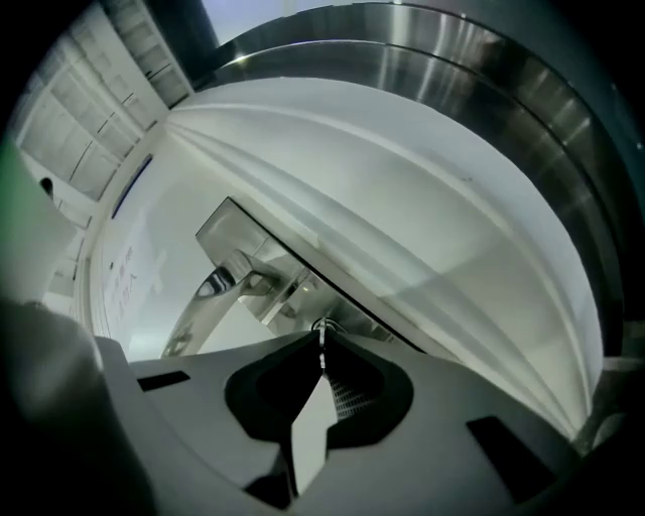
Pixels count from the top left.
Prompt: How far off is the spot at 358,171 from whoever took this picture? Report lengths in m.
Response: 0.11 metres

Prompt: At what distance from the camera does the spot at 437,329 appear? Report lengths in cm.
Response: 9 centimetres

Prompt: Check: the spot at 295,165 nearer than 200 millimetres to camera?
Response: Yep

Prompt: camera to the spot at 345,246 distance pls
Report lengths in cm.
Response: 11 centimetres

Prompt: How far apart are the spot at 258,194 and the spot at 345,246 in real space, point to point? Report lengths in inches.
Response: 4 inches

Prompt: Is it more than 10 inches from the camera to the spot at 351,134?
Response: Nope

